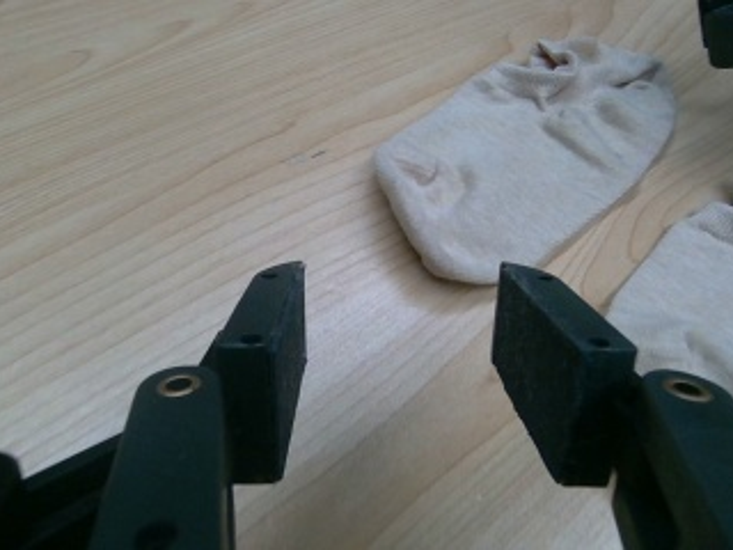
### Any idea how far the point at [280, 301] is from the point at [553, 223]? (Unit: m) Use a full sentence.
As the crow flies, the point at [280, 301] to the point at [553, 223] is 0.132 m.

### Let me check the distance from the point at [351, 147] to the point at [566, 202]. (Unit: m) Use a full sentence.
The 3D distance between the point at [351, 147] and the point at [566, 202] comes to 0.087 m.

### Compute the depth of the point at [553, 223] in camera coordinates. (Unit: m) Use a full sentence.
By my estimate, the point at [553, 223] is 0.186 m from the camera.

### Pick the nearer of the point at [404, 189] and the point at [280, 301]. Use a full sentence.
For the point at [404, 189] versus the point at [280, 301], closer to the camera is the point at [280, 301].

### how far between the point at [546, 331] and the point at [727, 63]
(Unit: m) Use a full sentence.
Between the point at [546, 331] and the point at [727, 63], the distance is 0.185 m.

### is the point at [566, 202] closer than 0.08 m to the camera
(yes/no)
No.

